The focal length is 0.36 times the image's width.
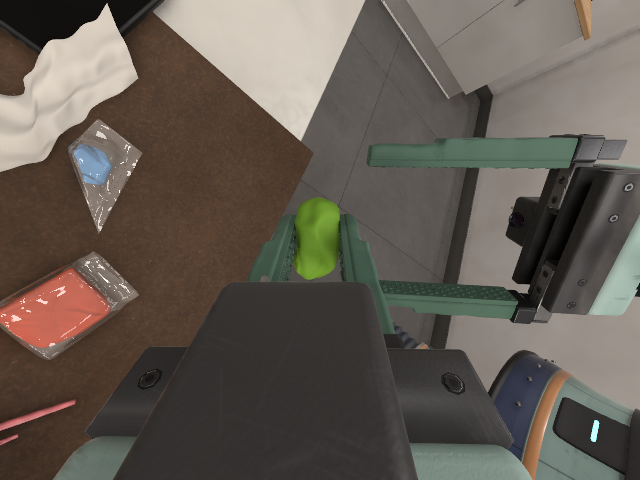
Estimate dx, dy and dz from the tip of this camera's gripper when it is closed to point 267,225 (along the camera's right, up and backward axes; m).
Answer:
(-0.066, 0.009, -0.149)

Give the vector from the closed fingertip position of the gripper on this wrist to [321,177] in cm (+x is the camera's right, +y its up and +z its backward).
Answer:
(0.9, 32.0, -113.3)

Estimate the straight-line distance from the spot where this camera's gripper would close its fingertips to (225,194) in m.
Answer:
0.169

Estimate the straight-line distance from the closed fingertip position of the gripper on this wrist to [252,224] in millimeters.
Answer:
161

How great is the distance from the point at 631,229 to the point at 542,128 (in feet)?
8.142

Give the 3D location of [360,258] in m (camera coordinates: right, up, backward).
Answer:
(0.019, -0.009, -0.115)

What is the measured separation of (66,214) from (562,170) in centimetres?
36.4

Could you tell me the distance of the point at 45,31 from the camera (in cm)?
20.4

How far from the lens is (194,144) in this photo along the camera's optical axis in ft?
0.895

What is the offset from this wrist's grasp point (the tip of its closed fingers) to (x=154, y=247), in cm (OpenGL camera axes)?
(-16.5, -1.7, -8.0)

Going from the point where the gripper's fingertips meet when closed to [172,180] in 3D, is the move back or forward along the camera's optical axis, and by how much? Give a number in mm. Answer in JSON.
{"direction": "forward", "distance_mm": 91}

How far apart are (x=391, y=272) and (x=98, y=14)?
157.1cm

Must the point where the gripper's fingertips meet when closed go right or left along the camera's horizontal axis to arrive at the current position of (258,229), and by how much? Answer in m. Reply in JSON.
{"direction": "left", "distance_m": 0.076}

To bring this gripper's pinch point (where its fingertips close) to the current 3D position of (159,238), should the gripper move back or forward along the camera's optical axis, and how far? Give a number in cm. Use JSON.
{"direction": "forward", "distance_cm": 8.2}

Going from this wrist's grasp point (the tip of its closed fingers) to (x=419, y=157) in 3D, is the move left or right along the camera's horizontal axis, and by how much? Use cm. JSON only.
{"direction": "right", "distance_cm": 5.3}

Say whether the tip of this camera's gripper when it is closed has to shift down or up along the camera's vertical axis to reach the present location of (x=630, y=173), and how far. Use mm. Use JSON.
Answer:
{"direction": "up", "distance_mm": 21}

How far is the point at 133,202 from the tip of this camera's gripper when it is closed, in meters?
0.196

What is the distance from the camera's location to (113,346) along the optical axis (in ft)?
0.744

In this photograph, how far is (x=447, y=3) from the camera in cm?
149.8

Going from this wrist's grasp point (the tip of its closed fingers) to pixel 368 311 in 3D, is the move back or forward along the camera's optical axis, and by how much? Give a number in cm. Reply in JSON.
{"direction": "back", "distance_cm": 12.5}
